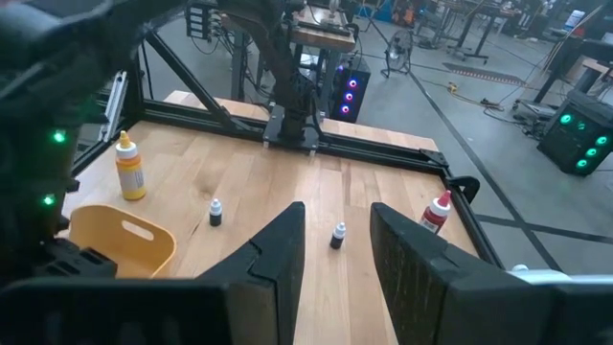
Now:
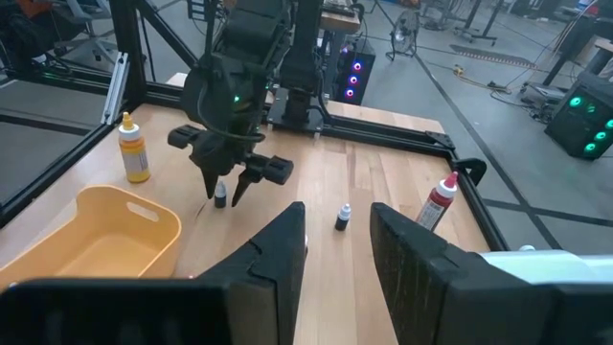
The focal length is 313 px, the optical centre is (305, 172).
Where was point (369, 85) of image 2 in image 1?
[364, 102]
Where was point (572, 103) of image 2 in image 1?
[562, 120]
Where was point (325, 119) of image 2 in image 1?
[320, 137]
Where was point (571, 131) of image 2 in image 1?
[563, 148]
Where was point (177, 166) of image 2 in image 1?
[173, 184]
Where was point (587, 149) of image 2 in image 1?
[579, 165]
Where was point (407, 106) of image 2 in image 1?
[402, 123]
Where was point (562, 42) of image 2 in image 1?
[551, 61]
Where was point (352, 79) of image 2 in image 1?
[348, 95]
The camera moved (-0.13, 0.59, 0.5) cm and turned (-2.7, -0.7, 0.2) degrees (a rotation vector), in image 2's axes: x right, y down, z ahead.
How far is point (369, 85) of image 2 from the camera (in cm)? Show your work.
Same point in image 1: (364, 102)
Lens distortion: small
Without the rotation = (364, 102) rotated by (2.7, 0.7, -0.2) degrees = (368, 86)
Shift in x = 368 - 369 = -1 px, too small to triangulate
Depth ≈ 358.8 cm
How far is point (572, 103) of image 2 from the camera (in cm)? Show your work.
Same point in image 1: (562, 120)
Lens distortion: small
Without the rotation = (562, 120) rotated by (2.7, 0.7, -0.2) degrees = (571, 103)
Shift in x = 571 - 572 = -1 px, too small to triangulate
Depth ≈ 318.5 cm
